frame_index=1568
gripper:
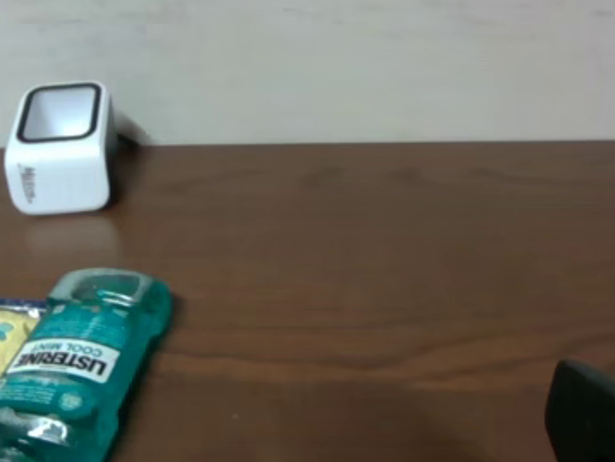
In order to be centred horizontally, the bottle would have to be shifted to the right.
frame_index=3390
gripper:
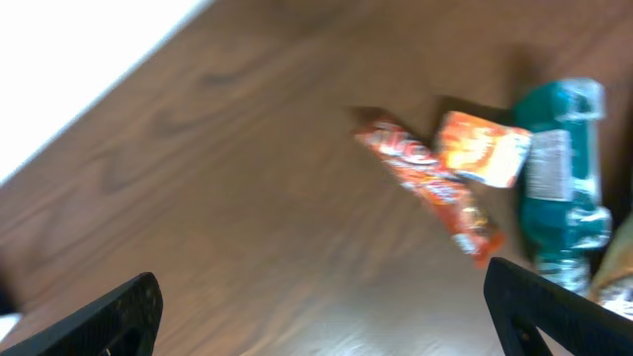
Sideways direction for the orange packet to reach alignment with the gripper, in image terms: left.
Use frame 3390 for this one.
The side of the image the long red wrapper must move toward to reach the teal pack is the right.
